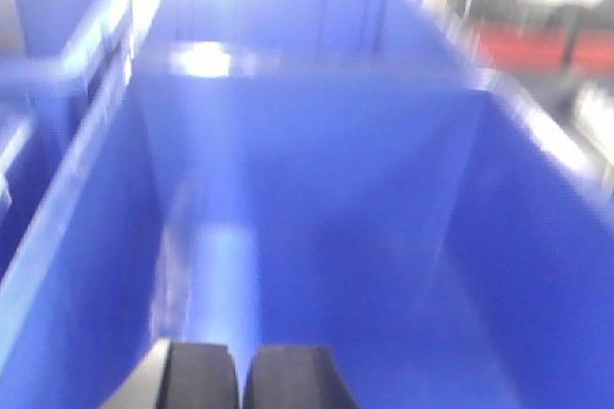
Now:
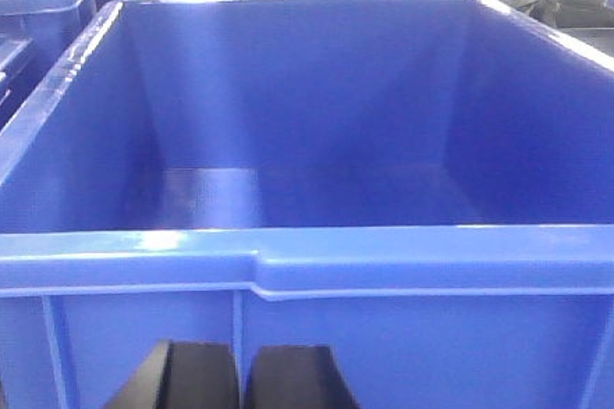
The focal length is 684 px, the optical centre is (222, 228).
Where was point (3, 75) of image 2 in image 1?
[5, 183]
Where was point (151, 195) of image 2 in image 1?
[148, 265]
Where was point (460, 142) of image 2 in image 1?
[464, 230]
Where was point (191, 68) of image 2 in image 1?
[197, 136]
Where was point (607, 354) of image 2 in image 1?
out of view
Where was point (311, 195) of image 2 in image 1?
[309, 274]
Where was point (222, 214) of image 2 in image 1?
[218, 293]
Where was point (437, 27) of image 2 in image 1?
[451, 113]
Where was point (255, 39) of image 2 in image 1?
[265, 113]
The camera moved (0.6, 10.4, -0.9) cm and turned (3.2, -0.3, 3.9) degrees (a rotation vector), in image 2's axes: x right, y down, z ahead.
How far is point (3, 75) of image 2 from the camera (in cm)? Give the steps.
In image 1: (5, 183)
Lens distortion: small
With the camera's turn undone = (5, 183) rotated by (-3.2, 0.3, -3.9) degrees = (8, 236)
Parallax in y = 236 - 75 = 161 px
Pixels from centre = 236 - 228 = 8 px
Depth = (focal length × move down - pixels from centre × move ahead) / parallax = (684 × 10.4 - 8 × (-0.9)) / 161 = (7113.6 - (-7.2)) / 161 = 7120.8 / 161 = 44.2 cm
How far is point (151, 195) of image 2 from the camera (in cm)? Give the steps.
In image 1: (148, 265)
Lens distortion: small
With the camera's turn undone = (148, 265) rotated by (-3.2, 0.3, -3.9) degrees = (155, 308)
Parallax in y = 308 - 195 = 113 px
Pixels from centre = 308 - 228 = 80 px
Depth = (focal length × move down - pixels from centre × move ahead) / parallax = (684 × 10.4 - 80 × (-0.9)) / 113 = (7113.6 - (-72)) / 113 = 7185.6 / 113 = 63.6 cm
